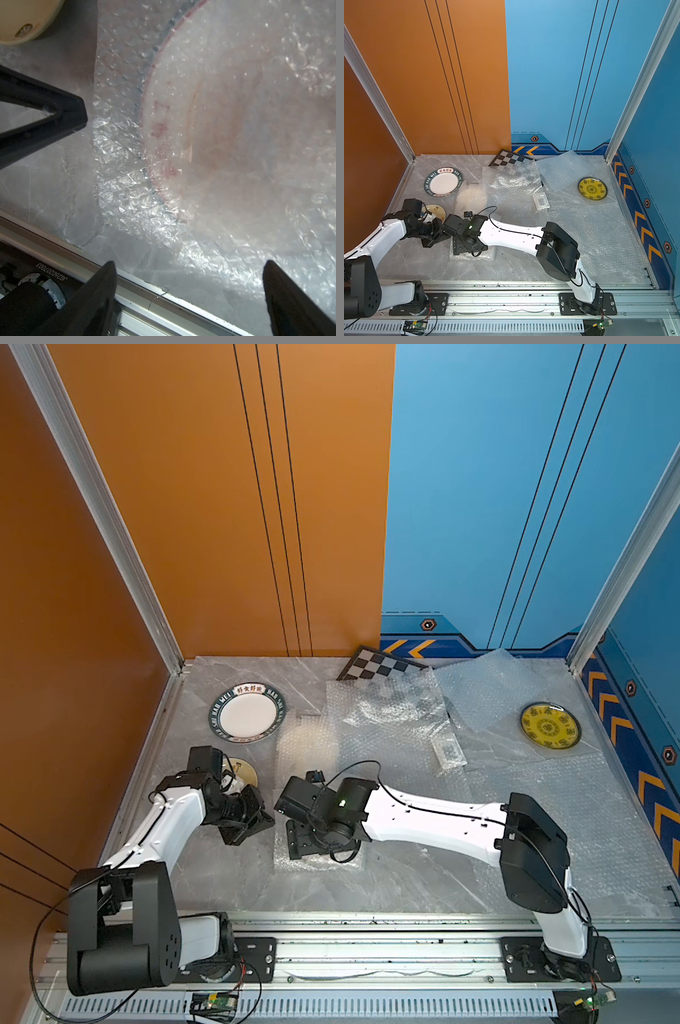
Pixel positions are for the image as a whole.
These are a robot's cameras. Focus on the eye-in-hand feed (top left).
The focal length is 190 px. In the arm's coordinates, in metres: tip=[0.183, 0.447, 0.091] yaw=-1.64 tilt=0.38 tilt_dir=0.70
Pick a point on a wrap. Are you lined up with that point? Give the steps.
Wrap: at (275, 131)
Where the gripper would land: (215, 208)
Gap right in the image ≈ 0.045 m
Gap up in the image ≈ 0.064 m
Image right, in the arm's axes = (cos(yaw), sin(yaw)) = (cos(-1.64), sin(-1.64)) = (-0.069, -0.998)
Image up, in the arm's axes = (-sin(yaw), cos(yaw)) = (0.998, -0.069)
Move = gap right × image right + gap up × image up = 0.045 × (-0.069, -0.998) + 0.064 × (0.998, -0.069) = (0.061, -0.049) m
Target = tip + move = (0.183, 0.447) + (0.061, -0.049) = (0.244, 0.398) m
Distance to move = √(0.061² + (-0.049)²) = 0.078 m
Lined up (within 0.02 m)? 0.078 ≥ 0.02, so no
